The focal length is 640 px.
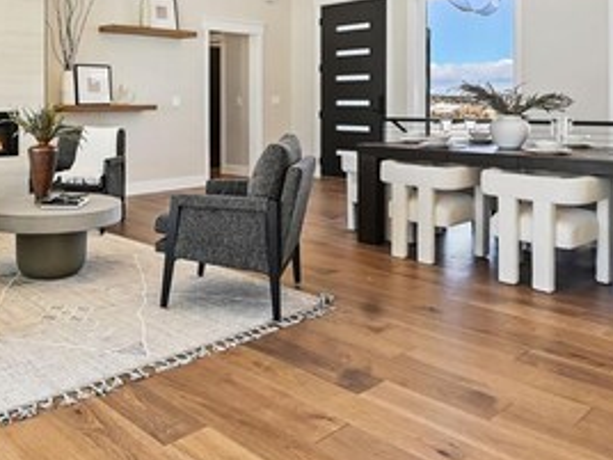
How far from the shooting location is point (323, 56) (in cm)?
857

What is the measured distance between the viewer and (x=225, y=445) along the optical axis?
85.8 inches

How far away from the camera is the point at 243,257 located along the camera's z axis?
333 cm

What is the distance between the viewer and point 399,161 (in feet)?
16.1

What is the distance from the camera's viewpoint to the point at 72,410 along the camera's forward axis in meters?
2.31

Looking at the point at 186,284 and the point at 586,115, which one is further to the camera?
the point at 586,115

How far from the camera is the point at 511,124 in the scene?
4.68 metres

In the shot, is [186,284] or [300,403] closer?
[300,403]

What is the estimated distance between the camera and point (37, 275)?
3755mm

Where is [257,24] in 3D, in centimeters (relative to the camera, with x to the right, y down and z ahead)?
(-69, -281, 838)

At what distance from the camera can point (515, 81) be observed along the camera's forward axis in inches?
271

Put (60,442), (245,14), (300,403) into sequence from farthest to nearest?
(245,14)
(300,403)
(60,442)

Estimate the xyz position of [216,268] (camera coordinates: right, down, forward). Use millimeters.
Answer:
(-610, 235, 4187)

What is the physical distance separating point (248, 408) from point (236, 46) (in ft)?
25.2

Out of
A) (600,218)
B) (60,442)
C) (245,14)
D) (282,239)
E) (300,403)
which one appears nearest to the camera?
(60,442)

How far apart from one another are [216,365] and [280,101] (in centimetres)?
660

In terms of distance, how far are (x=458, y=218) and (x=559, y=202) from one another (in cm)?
83

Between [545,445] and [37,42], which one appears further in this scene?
[37,42]

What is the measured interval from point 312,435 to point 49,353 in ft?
4.02

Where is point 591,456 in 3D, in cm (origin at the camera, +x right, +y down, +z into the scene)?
(85, 67, 228)

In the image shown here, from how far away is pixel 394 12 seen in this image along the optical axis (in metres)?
7.65

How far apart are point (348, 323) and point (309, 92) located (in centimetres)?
597

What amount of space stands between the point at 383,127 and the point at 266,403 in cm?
595
